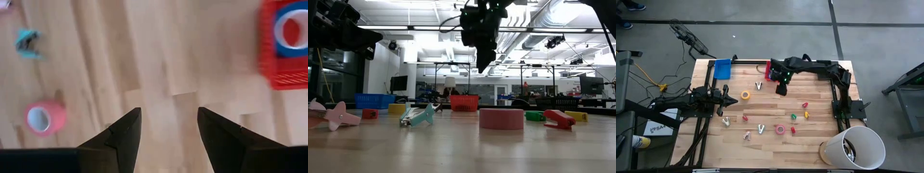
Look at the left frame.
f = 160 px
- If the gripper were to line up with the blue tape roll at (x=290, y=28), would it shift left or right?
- Right
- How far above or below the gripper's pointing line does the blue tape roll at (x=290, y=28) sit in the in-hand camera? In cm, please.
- Up 5.7 centimetres
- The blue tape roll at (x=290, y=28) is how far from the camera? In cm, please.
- 18.4 centimetres
